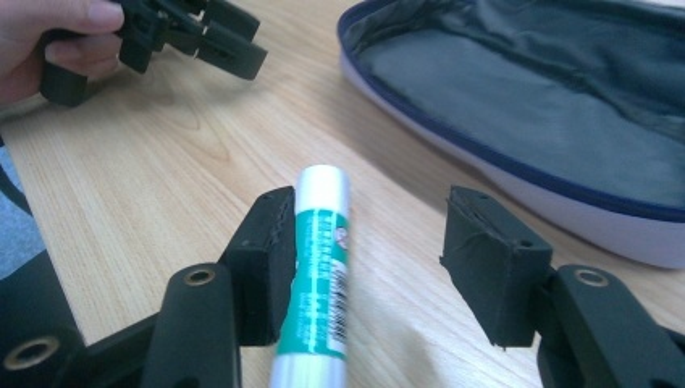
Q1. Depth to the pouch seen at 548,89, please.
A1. About 0.212m.

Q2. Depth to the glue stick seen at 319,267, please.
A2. About 0.131m.

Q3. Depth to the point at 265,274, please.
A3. About 0.070m.

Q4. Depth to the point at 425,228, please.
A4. About 0.166m.

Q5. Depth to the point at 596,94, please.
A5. About 0.202m.

